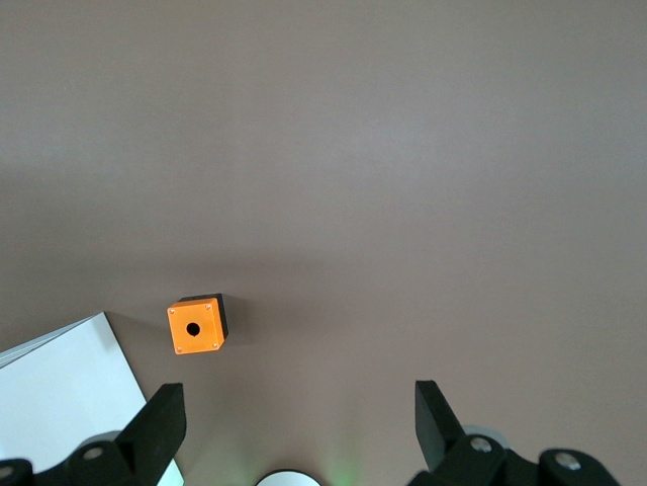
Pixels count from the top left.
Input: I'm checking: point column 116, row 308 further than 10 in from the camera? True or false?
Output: true
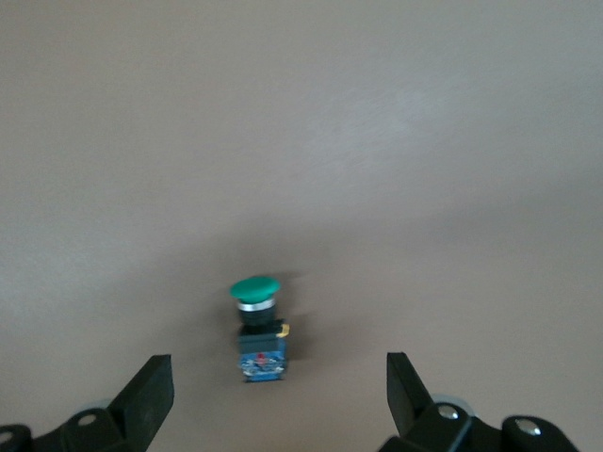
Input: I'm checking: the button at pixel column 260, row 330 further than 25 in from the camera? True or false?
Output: false
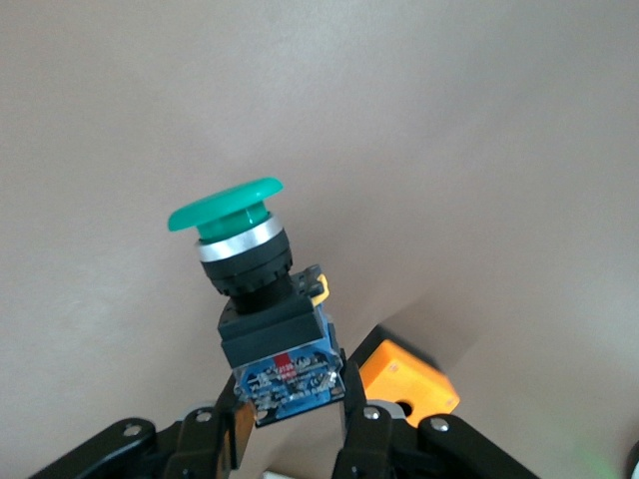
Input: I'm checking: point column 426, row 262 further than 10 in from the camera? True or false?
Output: true
